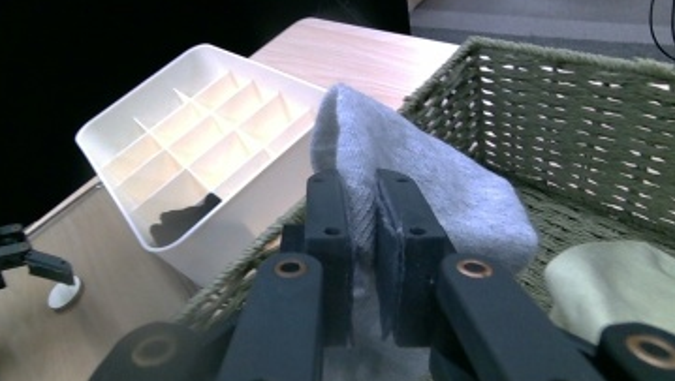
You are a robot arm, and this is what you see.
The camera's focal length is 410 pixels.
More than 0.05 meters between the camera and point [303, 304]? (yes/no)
yes
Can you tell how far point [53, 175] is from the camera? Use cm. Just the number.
100.6
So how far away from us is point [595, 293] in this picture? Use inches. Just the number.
7.8
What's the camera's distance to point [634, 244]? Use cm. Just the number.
24.6
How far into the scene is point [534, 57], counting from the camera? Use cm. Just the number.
24.4
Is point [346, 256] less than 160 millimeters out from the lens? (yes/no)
yes
